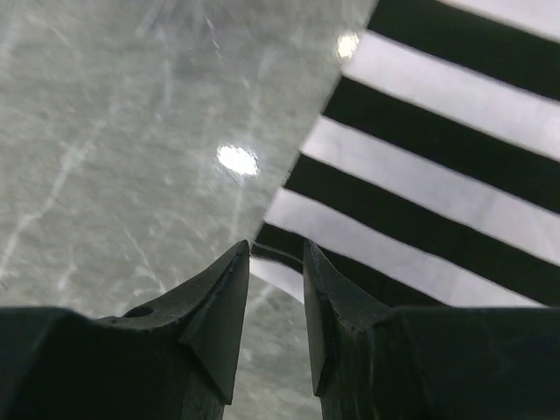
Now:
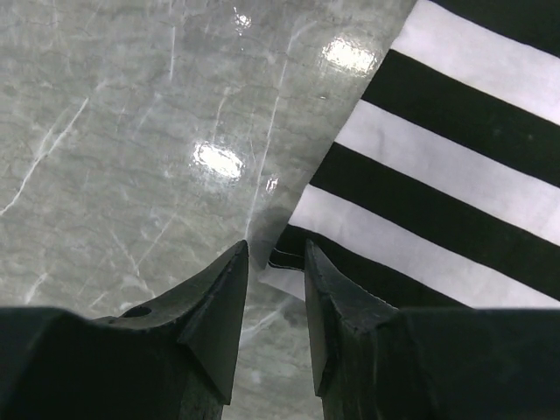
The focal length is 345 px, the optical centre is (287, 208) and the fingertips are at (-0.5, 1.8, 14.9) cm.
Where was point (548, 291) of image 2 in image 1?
[491, 277]
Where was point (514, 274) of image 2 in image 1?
[462, 263]
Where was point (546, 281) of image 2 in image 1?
[489, 269]
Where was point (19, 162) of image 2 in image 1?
[51, 173]
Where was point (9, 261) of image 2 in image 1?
[45, 255]
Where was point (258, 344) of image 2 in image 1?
[247, 326]
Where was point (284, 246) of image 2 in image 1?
[262, 241]
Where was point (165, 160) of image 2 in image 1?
[166, 169]
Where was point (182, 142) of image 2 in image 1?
[178, 154]
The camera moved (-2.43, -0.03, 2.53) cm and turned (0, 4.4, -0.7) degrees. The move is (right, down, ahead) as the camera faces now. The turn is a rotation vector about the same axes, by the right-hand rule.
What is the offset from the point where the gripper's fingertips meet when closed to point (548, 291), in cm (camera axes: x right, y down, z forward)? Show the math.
In image 1: (491, 277)
Lens distortion: small
Corrected for the turn = (491, 277) rotated by (0, -4.4, 0.7) degrees = (456, 276)
Disparity in x = 456 - 548 = -92 px
Pixels from centre = 456 - 287 = 169 px
Depth = (focal length * move right - pixels from centre * move ahead) / disparity = (345 * (-2.43) - 169 * 2.53) / (-92) = (-838.35 - 427.57) / (-92) = -1265.92 / (-92) = 13.8 cm
Right of the camera ~ 10.6 cm
Down from the camera ~ 3.4 cm
From the fingertips = (right, down, depth) - fingertips = (10.6, 3.4, 13.8) - (-0.5, 1.8, 14.9) = (11.1, 1.6, -1.1) cm
Between the fingers? no
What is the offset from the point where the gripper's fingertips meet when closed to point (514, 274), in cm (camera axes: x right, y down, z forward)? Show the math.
In image 1: (462, 263)
Lens distortion: small
Corrected for the turn = (462, 263) rotated by (0, -4.4, 0.7) degrees = (429, 263)
Disparity in x = 429 - 514 = -85 px
Pixels from centre = 429 - 287 = 142 px
Depth = (focal length * move right - pixels from centre * move ahead) / disparity = (345 * (-2.43) - 142 * 2.53) / (-85) = (-838.35 - 359.26) / (-85) = -1197.61 / (-85) = 14.1 cm
Right of the camera = (x - centre x) * depth / focal length = (514 - 287) * 14.1 / 345 = 9.3 cm
Down from the camera = (y - centre y) * depth / focal length = (274 - 208) * 14.1 / 345 = 2.7 cm
From the fingertips = (right, down, depth) - fingertips = (9.3, 2.7, 14.1) - (-0.5, 1.8, 14.9) = (9.8, 0.9, -0.8) cm
Between the fingers? no
